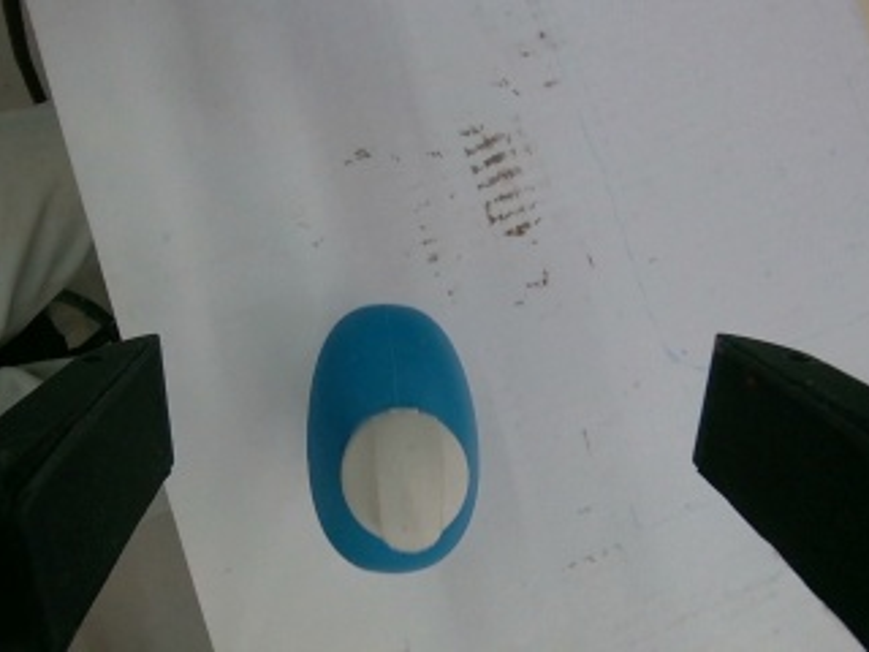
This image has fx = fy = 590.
Let me know the depth of the white cap. Measure in inches.
Answer: 5.6 inches
Would the white cap make it through a 0.5 inches-wide passage? Write 1 for yes and 0 for no.
Answer: 0
From the camera, how far is the bottle in inches?
Answer: 5.9 inches
